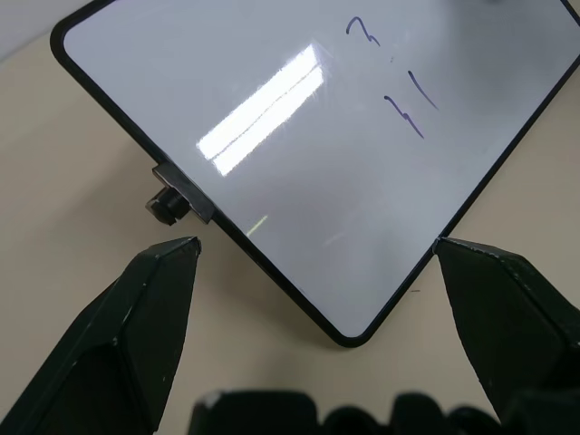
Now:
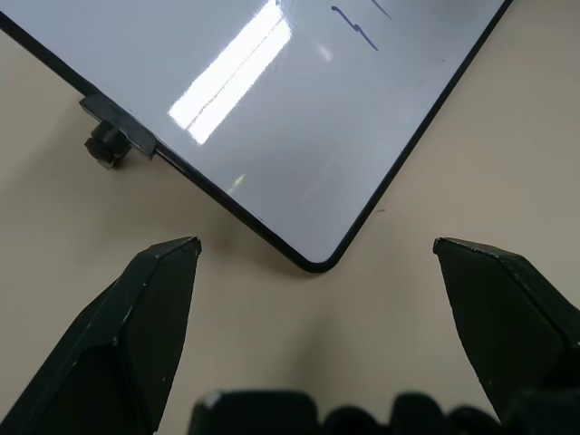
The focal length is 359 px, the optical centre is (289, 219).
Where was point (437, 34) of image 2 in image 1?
[480, 126]
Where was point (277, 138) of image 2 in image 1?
[325, 214]
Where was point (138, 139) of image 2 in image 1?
[200, 207]
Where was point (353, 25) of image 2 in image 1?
[403, 114]
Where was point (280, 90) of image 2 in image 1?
[332, 169]
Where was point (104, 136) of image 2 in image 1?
[169, 201]
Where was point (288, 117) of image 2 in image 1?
[337, 195]
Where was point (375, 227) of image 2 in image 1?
[409, 305]
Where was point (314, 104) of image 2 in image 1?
[362, 185]
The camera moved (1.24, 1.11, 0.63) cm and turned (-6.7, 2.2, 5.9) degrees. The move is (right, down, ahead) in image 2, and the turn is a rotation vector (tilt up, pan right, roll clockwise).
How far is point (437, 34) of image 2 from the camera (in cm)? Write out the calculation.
Match in image 1: (480, 126)
Lens distortion: small
With the camera's turn undone = (480, 126) rotated by (6.7, -2.2, -5.9) degrees = (457, 63)
Parallax in y = 63 - 34 = 29 px
Pixels from centre = 63 - 219 = -156 px
Depth = (focal length * move down - pixels from centre * move ahead) / parallax = (359 * 1.11 - (-156) * 0.63) / 29 = (398.49 - (-98.28)) / 29 = 496.77 / 29 = 17.1 cm
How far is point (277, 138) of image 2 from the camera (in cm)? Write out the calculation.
Match in image 1: (325, 214)
Lens distortion: small
With the camera's turn undone = (325, 214) rotated by (6.7, -2.2, -5.9) degrees = (309, 169)
Parallax in x = 309 - 277 = 32 px
Pixels from centre = 309 - 289 = 20 px
Depth = (focal length * move right - pixels from centre * move ahead) / parallax = (359 * 1.24 - 20 * 0.63) / 32 = (445.16 - 12.6) / 32 = 432.56 / 32 = 13.5 cm
